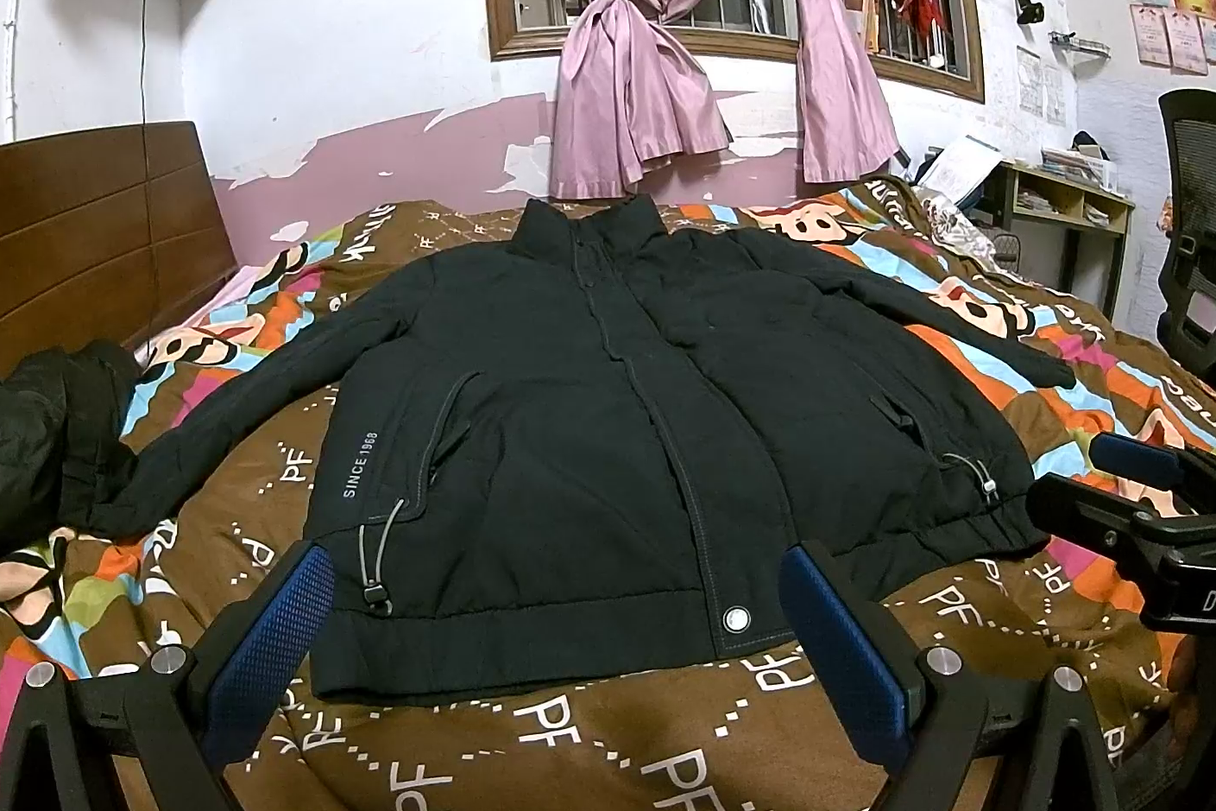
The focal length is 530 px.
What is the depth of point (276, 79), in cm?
114.0
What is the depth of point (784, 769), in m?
0.134
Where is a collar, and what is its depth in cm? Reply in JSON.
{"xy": [545, 234], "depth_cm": 69.8}
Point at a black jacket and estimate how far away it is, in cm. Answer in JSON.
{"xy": [589, 429], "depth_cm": 26.5}
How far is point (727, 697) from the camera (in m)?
0.170
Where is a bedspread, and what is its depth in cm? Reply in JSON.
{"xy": [665, 800], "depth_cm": 13.7}
